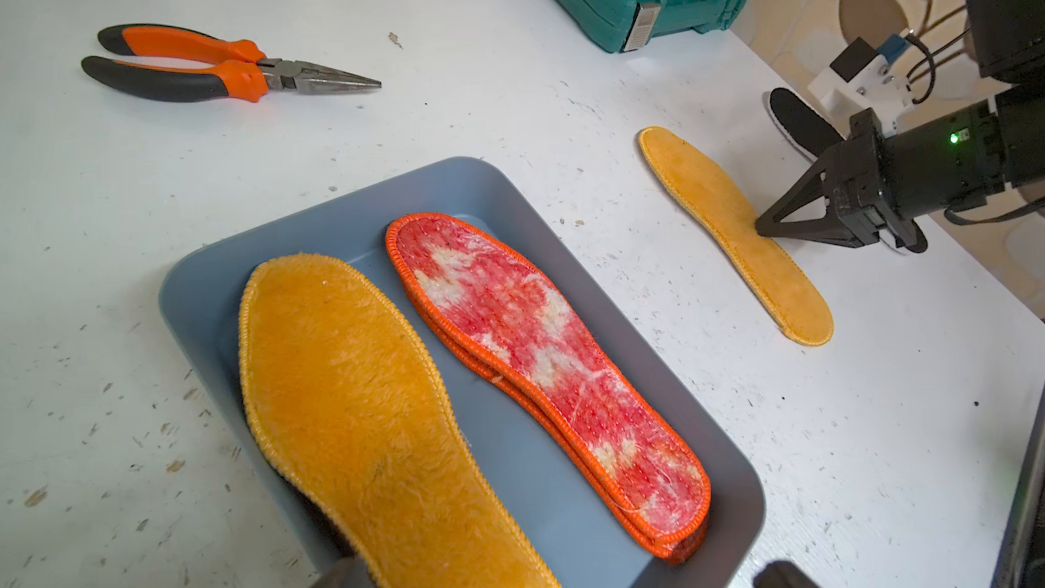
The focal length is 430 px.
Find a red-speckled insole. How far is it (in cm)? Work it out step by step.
Position in the image: (498, 311)
Edge pixels: (405, 217), (703, 522)
Size in pixels = sqrt((703 - 405)^2 + (522 - 217)^2) = 426 px
Physical size: about 24.2 cm
Depth = focal length * physical size / size in pixels = 430 * 24.2 / 426 = 24.4 cm
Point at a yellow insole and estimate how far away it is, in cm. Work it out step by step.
Position in the image: (693, 178)
Edge pixels: (653, 127), (827, 341)
Size in pixels = sqrt((827 - 653)^2 + (341 - 127)^2) = 276 px
Physical size: about 23.8 cm
Depth = focal length * physical size / size in pixels = 430 * 23.8 / 276 = 37.1 cm
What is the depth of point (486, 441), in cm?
23.6
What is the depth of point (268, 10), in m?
0.34
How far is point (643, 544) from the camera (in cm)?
22.9
